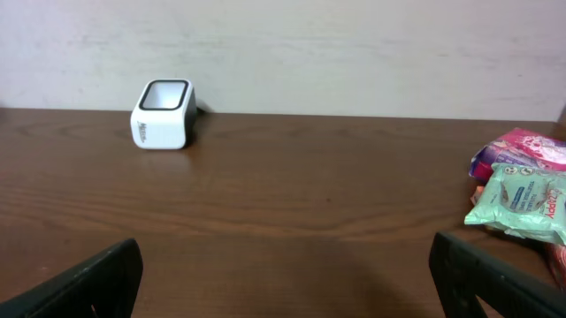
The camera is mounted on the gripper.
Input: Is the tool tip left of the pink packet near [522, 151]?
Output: yes
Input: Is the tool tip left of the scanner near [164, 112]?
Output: no
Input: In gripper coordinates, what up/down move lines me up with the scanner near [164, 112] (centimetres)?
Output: For the arm to point straight at the scanner near [164, 112], its up/down shift in the gripper's own frame is 5.4 centimetres down.
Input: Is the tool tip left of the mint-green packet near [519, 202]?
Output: yes
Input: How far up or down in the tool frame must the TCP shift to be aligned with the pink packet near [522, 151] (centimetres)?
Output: The gripper's vertical error to the pink packet near [522, 151], expressed in its own frame, is 8.3 centimetres down.
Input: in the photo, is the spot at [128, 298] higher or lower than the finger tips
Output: The spot at [128, 298] is lower in the photo.
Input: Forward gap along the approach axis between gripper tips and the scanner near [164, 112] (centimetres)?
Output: 37.8 centimetres more.
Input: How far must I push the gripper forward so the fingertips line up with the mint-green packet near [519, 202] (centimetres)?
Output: 19.1 centimetres.
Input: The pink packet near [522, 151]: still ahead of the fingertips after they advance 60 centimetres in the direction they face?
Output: no
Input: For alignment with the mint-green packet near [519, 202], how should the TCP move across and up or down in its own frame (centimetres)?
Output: It's 25.9 centimetres right and 10.1 centimetres down in the gripper's frame.
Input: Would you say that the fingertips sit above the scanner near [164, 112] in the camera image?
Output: No.
